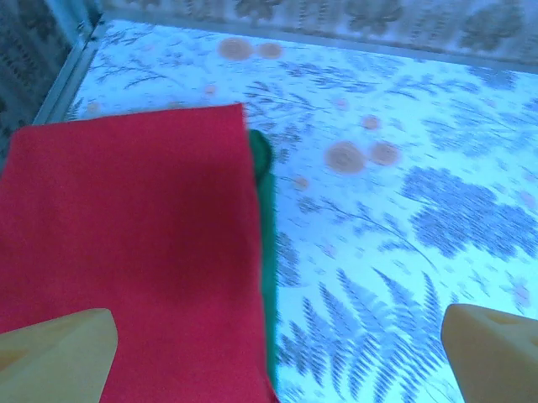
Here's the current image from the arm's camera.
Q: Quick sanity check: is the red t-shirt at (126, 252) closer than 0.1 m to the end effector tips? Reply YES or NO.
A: NO
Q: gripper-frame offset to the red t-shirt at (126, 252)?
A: 0.095 m to the left, then 0.047 m down, then 0.103 m forward
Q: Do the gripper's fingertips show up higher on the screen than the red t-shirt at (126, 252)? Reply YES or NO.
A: NO
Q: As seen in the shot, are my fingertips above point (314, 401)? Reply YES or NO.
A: YES
